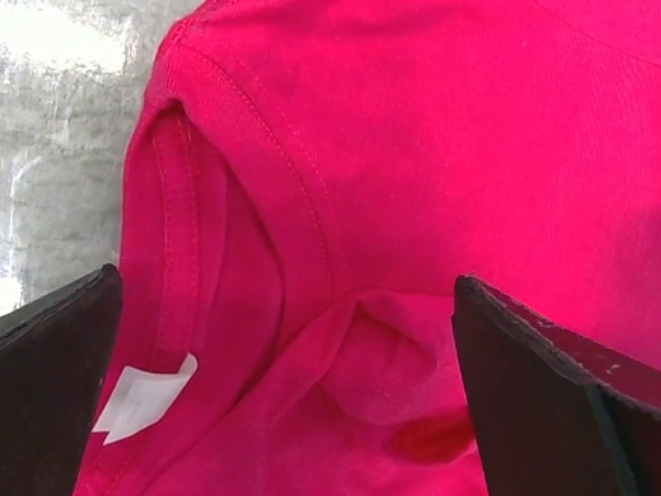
Prompt: What lateral correction lines the TCP up with the white label?
Response: That's 4.4cm left.

